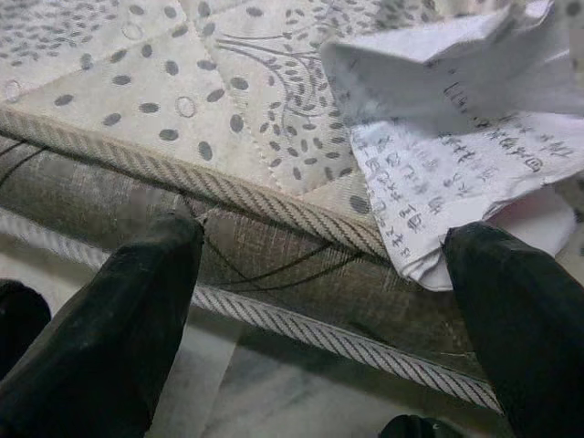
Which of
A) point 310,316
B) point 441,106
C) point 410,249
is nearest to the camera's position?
point 410,249

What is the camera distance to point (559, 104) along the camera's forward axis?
122 mm

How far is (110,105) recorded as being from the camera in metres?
0.150

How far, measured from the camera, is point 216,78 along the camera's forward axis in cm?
15.0

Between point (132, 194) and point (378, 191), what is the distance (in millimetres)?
91

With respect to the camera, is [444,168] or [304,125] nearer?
[444,168]

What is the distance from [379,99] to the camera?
126 mm

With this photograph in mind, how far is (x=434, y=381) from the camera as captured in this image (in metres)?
0.147

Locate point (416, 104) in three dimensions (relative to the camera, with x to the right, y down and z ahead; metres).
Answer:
(0.042, -0.038, 0.127)

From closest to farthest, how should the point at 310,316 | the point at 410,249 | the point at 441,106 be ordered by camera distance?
the point at 410,249 → the point at 441,106 → the point at 310,316

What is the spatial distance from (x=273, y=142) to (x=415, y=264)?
68mm

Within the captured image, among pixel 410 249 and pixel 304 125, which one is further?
pixel 304 125

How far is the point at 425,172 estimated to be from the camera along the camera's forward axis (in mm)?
118

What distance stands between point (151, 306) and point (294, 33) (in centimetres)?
13.1

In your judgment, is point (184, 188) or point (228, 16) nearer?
point (184, 188)

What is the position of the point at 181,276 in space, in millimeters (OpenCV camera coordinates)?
(-24, 14, 81)

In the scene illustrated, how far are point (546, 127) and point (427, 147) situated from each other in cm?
3.7

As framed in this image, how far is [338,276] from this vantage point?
0.415ft

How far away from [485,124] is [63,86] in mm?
167

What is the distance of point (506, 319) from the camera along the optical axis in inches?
2.87

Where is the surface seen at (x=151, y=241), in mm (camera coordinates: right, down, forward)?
(-29, 5, 75)

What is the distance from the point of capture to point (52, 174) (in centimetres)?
14.9

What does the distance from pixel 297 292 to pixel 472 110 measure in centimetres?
8.9
